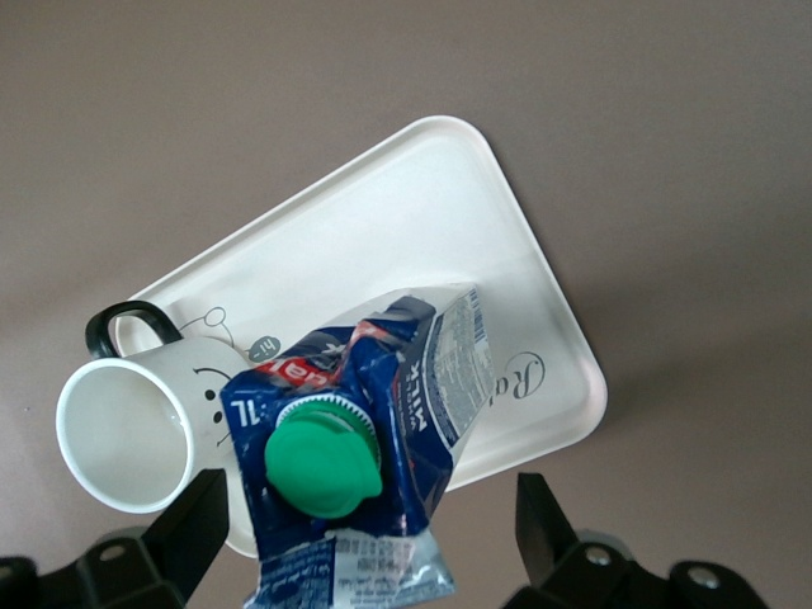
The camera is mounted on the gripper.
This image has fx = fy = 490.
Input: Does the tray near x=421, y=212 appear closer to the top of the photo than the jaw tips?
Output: Yes.
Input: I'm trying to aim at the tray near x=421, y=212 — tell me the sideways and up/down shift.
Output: Approximately 2.0 cm to the right and 10.1 cm up.
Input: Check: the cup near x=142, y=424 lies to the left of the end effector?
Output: Yes
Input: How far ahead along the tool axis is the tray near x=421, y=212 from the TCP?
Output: That'd be 16.0 cm.
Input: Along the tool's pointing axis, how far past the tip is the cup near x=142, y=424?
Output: 16.9 cm ahead.
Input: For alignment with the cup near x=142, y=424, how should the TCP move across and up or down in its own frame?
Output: In gripper coordinates, pointing the fingers straight at the cup near x=142, y=424 calls for a shift of 17.1 cm to the left and 4.1 cm down.
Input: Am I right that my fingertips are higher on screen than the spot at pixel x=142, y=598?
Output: Yes.
